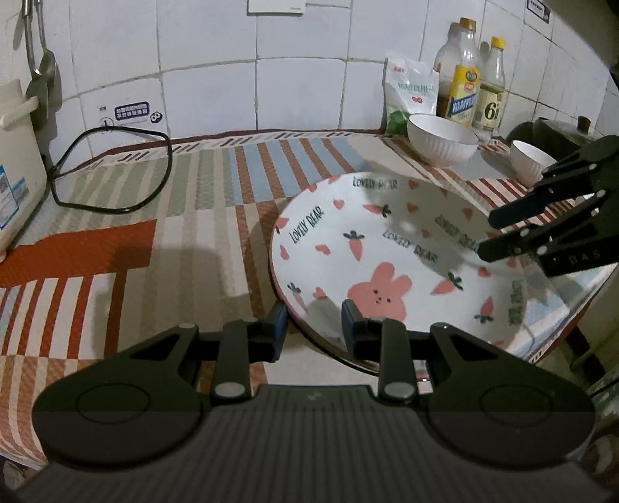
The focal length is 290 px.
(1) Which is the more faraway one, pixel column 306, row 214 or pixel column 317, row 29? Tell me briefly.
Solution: That's pixel column 317, row 29.
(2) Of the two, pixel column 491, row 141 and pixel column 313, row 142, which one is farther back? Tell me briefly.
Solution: That would be pixel column 491, row 141.
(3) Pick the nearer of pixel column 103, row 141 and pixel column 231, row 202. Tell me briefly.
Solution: Should be pixel column 231, row 202.
